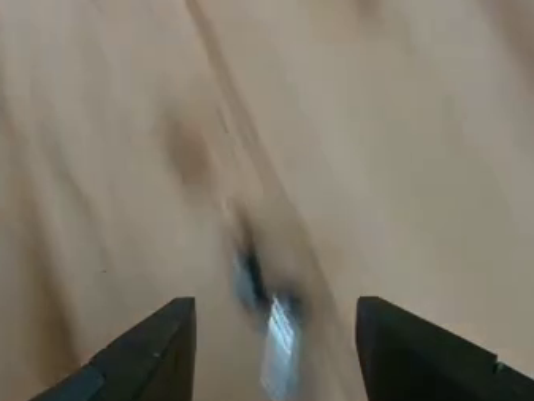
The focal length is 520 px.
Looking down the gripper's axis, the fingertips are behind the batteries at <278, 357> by 8.1 cm.
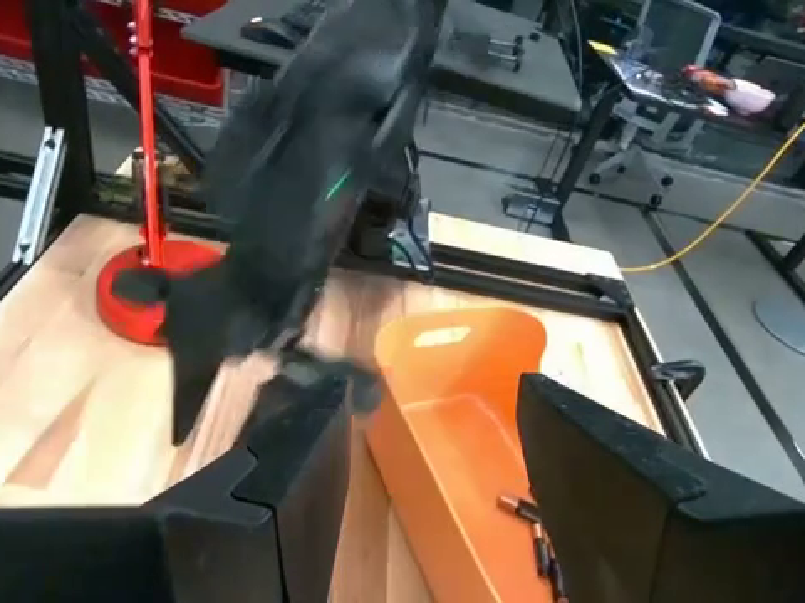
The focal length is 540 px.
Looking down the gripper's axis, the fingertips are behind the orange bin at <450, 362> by 38.8 cm.
